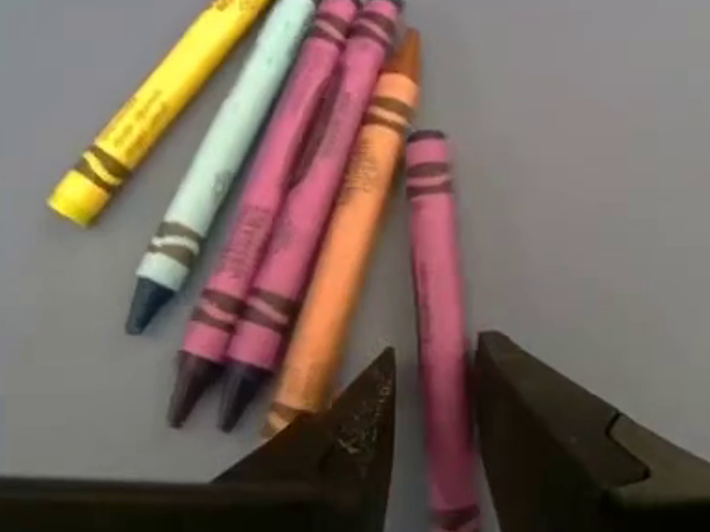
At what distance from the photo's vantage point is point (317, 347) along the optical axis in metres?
0.104

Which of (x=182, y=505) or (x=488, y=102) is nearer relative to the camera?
(x=182, y=505)

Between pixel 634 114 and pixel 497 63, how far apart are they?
0.030 m

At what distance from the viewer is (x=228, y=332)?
0.354ft

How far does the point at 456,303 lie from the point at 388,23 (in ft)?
0.194

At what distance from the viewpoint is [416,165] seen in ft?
0.369

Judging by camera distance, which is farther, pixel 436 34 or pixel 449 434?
pixel 436 34

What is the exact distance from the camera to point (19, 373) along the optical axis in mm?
113

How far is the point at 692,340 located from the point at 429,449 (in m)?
0.053

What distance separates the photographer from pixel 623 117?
12.0 cm

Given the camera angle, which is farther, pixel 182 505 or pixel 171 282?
pixel 171 282

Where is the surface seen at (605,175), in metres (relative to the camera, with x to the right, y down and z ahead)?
(0.050, -0.018, 0.117)

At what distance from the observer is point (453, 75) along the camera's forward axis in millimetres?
125

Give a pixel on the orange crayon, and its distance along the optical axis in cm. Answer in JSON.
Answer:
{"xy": [347, 238], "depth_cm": 10.8}

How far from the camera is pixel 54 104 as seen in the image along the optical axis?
128 mm

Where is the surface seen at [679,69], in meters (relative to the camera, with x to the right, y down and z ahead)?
(0.068, -0.041, 0.122)

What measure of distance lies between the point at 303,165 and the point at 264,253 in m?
0.018

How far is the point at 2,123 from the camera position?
0.127 metres
